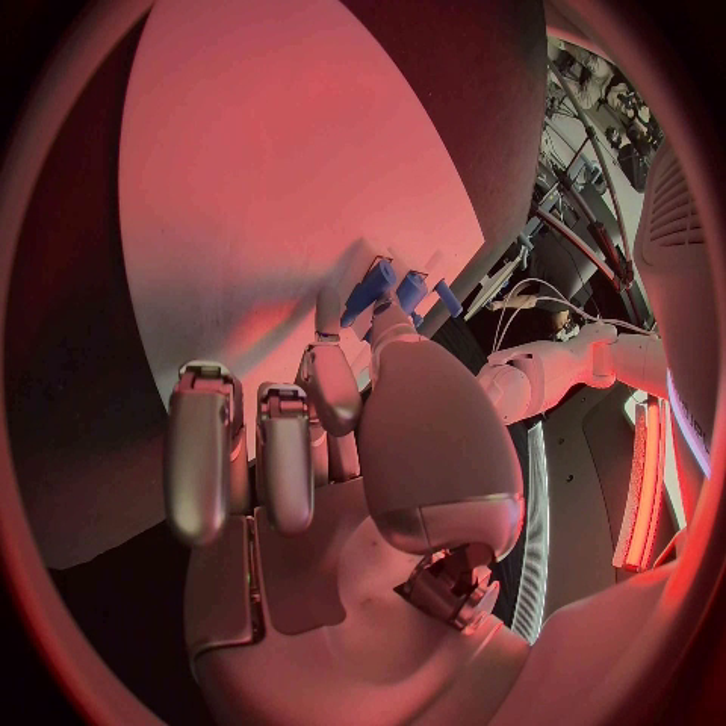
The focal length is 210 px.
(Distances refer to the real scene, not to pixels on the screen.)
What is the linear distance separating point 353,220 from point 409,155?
0.043 meters

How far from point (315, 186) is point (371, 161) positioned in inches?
1.16

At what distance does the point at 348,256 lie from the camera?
0.118 m

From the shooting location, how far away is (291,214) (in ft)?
0.246

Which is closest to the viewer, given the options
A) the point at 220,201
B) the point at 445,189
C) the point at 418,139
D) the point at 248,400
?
the point at 220,201

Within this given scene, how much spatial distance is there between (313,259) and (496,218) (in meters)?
0.315

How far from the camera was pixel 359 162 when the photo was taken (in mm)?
75

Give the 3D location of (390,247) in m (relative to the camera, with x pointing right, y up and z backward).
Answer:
(0.024, 0.066, -0.137)

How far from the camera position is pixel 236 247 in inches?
2.71

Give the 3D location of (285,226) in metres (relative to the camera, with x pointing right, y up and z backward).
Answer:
(-0.031, 0.047, -0.078)

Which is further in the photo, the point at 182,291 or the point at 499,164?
the point at 499,164

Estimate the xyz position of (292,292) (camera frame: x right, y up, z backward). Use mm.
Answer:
(-37, 32, -110)

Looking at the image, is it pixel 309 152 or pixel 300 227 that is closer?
pixel 309 152

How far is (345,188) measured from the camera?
81mm

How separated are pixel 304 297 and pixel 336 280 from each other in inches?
0.90

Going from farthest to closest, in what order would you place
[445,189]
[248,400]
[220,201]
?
[248,400] → [445,189] → [220,201]

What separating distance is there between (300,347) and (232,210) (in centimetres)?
10.5

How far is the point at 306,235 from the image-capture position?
0.290 ft

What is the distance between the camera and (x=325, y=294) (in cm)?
12.0

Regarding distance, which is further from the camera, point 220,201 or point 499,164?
point 499,164

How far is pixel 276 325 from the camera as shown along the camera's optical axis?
0.120m

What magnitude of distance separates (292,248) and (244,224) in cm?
2.7

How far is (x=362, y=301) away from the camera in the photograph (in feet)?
0.432
